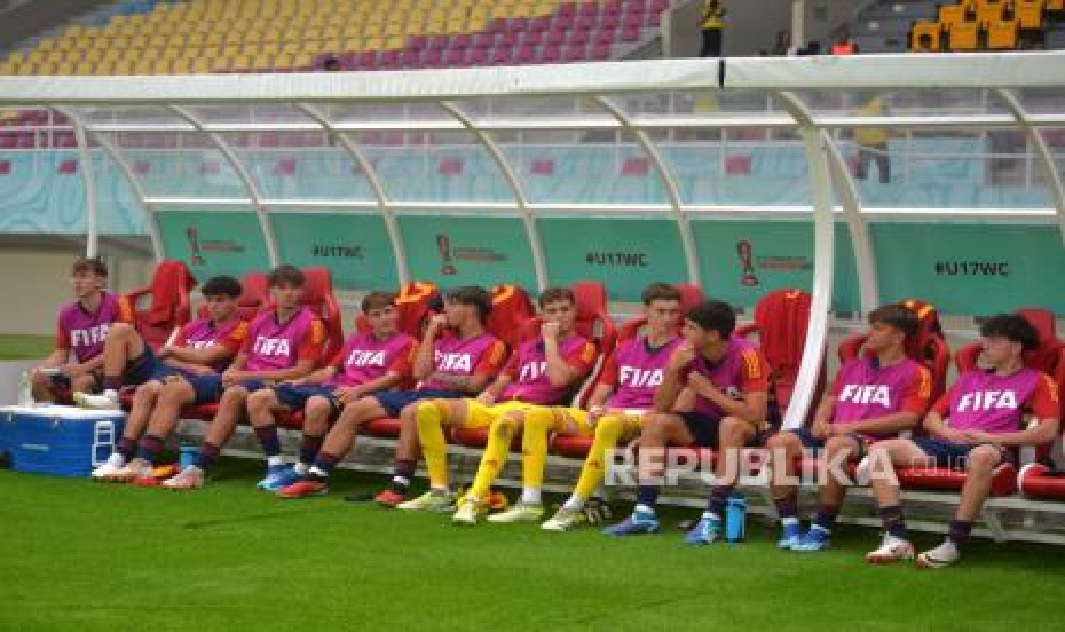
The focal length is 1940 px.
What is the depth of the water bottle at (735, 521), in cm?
956.2
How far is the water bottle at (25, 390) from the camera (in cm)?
1300.0
